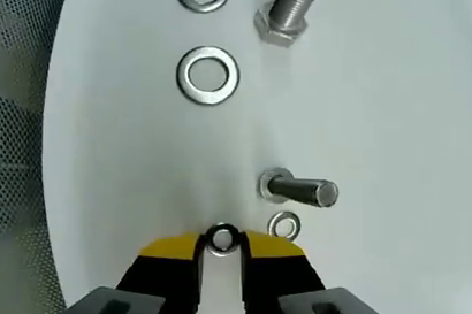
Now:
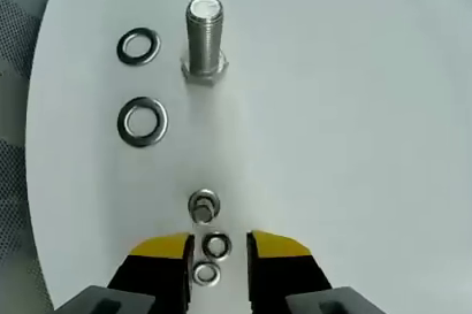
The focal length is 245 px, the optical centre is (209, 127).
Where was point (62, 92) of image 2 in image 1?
[103, 33]
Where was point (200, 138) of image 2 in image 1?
[275, 101]
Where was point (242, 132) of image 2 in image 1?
[317, 101]
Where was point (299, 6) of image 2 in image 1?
out of view
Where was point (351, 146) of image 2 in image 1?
[409, 132]
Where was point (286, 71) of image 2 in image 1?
[356, 46]
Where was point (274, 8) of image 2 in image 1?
out of view
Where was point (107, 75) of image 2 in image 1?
[164, 19]
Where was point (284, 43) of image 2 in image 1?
[353, 18]
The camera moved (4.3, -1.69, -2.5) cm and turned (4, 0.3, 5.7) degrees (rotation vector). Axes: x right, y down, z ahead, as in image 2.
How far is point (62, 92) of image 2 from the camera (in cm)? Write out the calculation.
In image 1: (103, 33)
Lens distortion: too large to triangulate
Estimated depth: about 17.4 cm
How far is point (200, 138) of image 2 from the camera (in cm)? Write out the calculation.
In image 1: (275, 101)
Lens distortion: small
Without the rotation = (275, 101) rotated by (-4, -0.3, -5.7) degrees = (271, 112)
Disparity in x = 271 - 200 = 71 px
Pixels from centre = 271 - 209 = 62 px
Depth = (focal length * move right - pixels from centre * move ahead) / disparity = (245 * 4.3 - 62 * (-2.5)) / 71 = (1053.5 - (-155)) / 71 = 1208.5 / 71 = 17.0 cm
